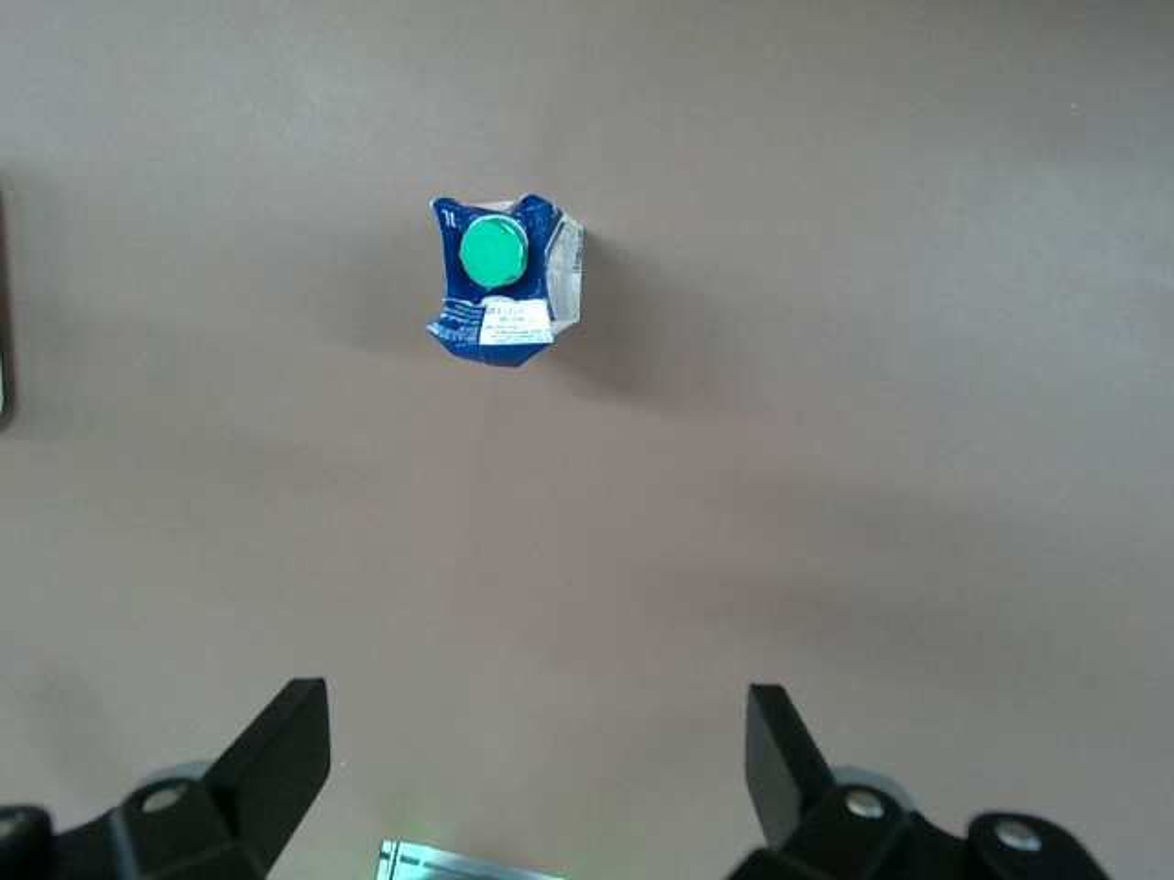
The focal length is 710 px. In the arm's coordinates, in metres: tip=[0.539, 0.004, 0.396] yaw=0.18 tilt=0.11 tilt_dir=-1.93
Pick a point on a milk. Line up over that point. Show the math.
Milk: pixel (501, 277)
Spot straight below the gripper: (601, 412)
Offset right in the picture ≈ -0.039 m
Offset up in the picture ≈ 0.100 m
Picture right, in the arm's axes = (cos(yaw), sin(yaw)) = (cos(0.18), sin(0.18)) = (0.984, 0.179)
Picture up, in the arm's axes = (-sin(yaw), cos(yaw)) = (-0.179, 0.984)
Move = offset right * picture right + offset up * picture up = -0.039 * (0.984, 0.179) + 0.100 * (-0.179, 0.984) = (-0.056, 0.091) m
Target = tip + move = (0.539, 0.004) + (-0.056, 0.091) = (0.483, 0.095) m
Length of the move = sqrt((-0.056)^2 + 0.091^2) = 0.107 m
Lined up before the move (within 0.02 m)? 0.107 >= 0.02, so no
